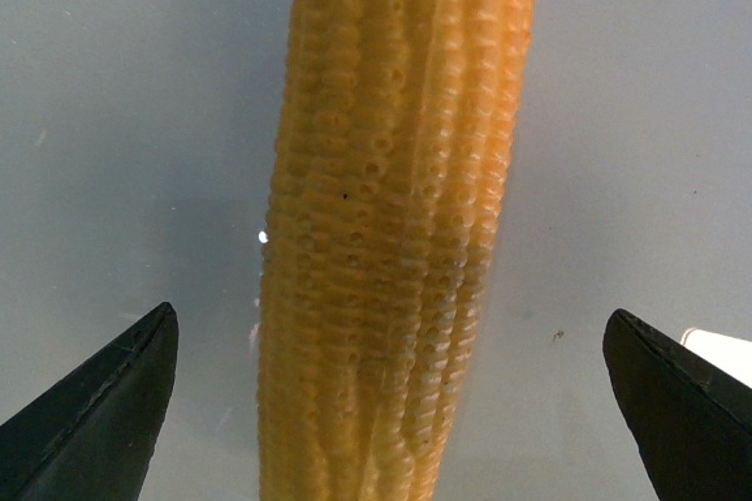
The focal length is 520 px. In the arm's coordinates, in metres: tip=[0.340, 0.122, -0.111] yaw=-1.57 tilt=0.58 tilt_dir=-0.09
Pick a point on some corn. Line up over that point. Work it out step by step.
Corn: at (393, 190)
Where the gripper would land: (388, 325)
Error right in the image: about -0.001 m
Error up in the image: about 0.025 m
Image right, in the arm's axes = (cos(yaw), sin(yaw)) = (cos(-1.57), sin(-1.57)) = (0.001, -1.000)
Image up, in the arm's axes = (-sin(yaw), cos(yaw)) = (1.000, 0.001)
Move = error right * image right + error up * image up = -0.001 * (0.001, -1.000) + 0.025 * (1.000, 0.001) = (0.025, 0.001) m
Goal = tip + move = (0.340, 0.122) + (0.025, 0.001) = (0.365, 0.123) m
Distance to move = sqrt(0.025^2 + 0.001^2) = 0.025 m
Lined up before the move (within 0.02 m)? 0.025 >= 0.02, so no
